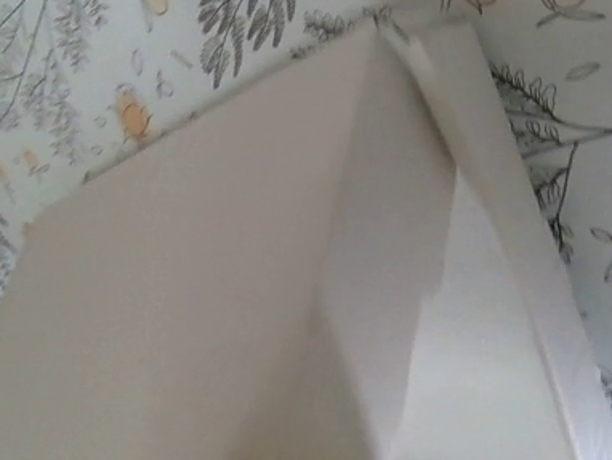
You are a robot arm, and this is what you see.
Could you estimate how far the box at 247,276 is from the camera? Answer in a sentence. From the lens, the box at 247,276 is about 12.5 cm away.
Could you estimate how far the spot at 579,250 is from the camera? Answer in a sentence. From the lens, the spot at 579,250 is about 14.7 cm away.
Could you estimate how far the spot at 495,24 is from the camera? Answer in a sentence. From the lens, the spot at 495,24 is about 13.4 cm away.
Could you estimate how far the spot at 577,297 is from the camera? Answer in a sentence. From the lens, the spot at 577,297 is about 15.3 cm away.
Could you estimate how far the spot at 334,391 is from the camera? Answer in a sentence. From the lens, the spot at 334,391 is about 10.1 cm away.
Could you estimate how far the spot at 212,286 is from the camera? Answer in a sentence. From the lens, the spot at 212,286 is about 13.4 cm away.
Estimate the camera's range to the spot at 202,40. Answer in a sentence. The picture puts the spot at 202,40 at a depth of 18.6 cm.
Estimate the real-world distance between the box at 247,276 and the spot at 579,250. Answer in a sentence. The estimated distance from the spot at 579,250 to the box at 247,276 is 7.8 cm.
